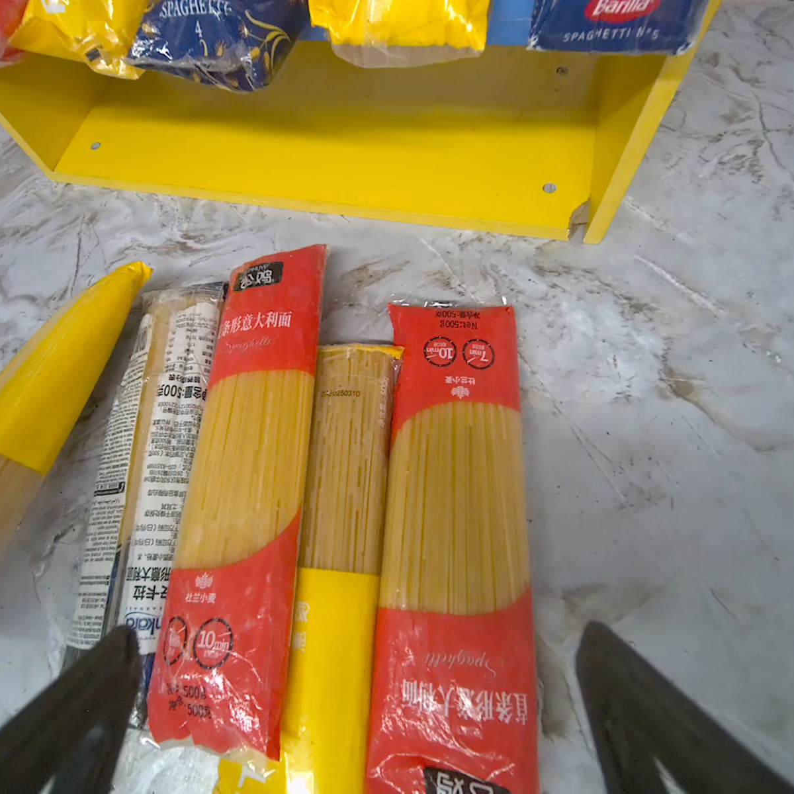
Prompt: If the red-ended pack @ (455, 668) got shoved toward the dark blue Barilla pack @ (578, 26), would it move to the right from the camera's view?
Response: yes

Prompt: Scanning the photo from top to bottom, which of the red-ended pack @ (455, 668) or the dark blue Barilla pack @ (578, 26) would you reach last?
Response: the red-ended pack

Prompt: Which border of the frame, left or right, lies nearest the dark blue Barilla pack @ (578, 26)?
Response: right

